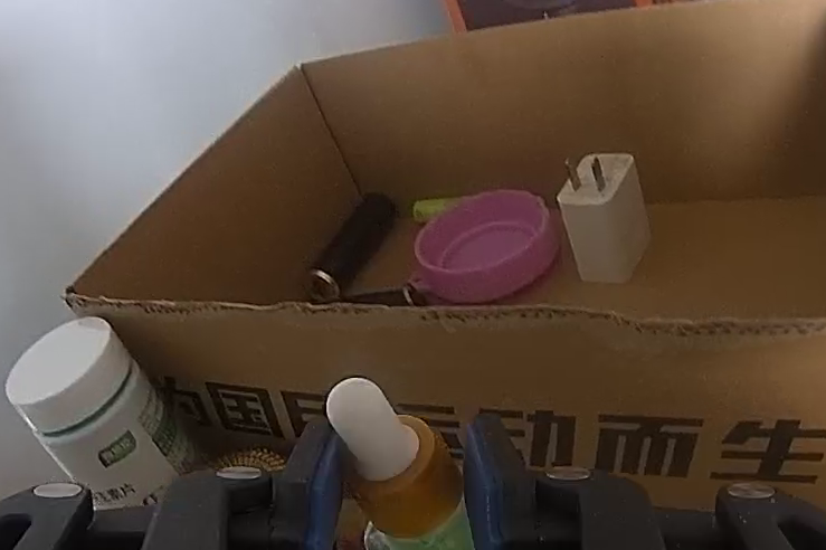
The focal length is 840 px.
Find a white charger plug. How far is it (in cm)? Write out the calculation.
Location: (604, 219)
Endpoints: (589, 153), (620, 284)
Span in the image = sqrt((620 - 589)^2 + (284 - 153)^2) = 135 px
Physical span: about 6.2 cm
Depth = focal length * physical span / span in the image = 840 * 6.2 / 135 = 38.6 cm
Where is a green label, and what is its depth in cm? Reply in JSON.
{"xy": [117, 449], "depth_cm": 29.3}
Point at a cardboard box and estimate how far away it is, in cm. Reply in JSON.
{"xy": [635, 370], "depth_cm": 21.4}
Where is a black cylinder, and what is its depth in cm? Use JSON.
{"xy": [353, 244], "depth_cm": 46.6}
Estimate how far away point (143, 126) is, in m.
1.07
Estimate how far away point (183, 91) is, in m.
1.12
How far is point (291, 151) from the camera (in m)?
0.45
